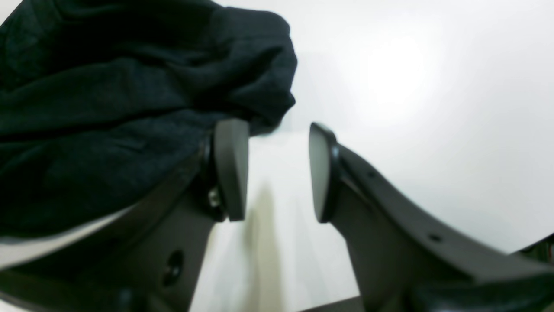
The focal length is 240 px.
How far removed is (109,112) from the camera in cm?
14.7

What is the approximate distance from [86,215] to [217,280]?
0.093 m

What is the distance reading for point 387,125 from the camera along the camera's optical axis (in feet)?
0.530

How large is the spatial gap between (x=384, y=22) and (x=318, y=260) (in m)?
0.172

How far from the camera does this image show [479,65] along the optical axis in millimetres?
160

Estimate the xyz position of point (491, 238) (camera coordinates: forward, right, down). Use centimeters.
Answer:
(15.0, 13.7, 5.3)

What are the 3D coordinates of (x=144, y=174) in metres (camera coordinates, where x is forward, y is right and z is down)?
(0.144, -0.081, 0.011)

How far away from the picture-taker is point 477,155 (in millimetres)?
155

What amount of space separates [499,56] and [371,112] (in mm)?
95

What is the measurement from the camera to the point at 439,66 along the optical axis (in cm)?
16.2

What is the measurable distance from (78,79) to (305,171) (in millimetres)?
158

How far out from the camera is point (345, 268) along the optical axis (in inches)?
6.11

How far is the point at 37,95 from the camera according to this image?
148mm

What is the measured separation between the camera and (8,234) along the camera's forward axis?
151 mm

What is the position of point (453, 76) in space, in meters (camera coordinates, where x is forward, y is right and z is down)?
(0.161, 0.120, -0.055)

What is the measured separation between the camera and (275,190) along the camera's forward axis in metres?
0.164

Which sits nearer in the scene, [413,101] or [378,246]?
[378,246]

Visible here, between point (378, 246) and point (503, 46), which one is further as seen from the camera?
point (503, 46)

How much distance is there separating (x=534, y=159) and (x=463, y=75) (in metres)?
0.071

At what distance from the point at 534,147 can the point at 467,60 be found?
72 mm
